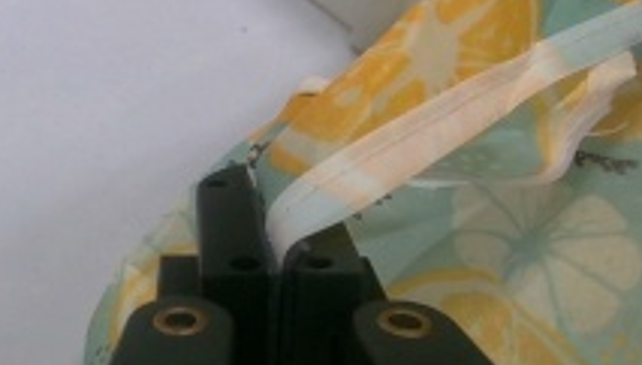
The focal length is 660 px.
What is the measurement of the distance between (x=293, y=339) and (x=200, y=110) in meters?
0.189

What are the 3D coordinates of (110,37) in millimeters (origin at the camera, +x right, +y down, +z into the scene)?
(-93, -63, 281)

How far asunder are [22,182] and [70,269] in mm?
42

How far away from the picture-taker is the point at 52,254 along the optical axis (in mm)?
203

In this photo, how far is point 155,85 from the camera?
26.6cm

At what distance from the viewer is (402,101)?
121 millimetres

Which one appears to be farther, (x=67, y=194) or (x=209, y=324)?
(x=67, y=194)

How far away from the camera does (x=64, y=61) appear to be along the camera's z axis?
0.872ft

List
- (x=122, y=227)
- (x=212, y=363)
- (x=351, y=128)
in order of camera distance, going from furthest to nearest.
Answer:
(x=122, y=227), (x=351, y=128), (x=212, y=363)

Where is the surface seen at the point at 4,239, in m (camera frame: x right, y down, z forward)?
(-0.105, 0.019, 0.203)

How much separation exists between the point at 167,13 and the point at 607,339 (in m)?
0.233

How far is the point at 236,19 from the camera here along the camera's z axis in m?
0.306

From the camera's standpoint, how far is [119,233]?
0.703 ft

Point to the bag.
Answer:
(550, 179)

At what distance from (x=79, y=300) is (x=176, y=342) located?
0.456 ft

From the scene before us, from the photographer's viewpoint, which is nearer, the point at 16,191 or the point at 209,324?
the point at 209,324

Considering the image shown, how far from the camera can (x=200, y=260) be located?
3.42 inches

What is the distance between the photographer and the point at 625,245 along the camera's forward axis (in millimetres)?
153
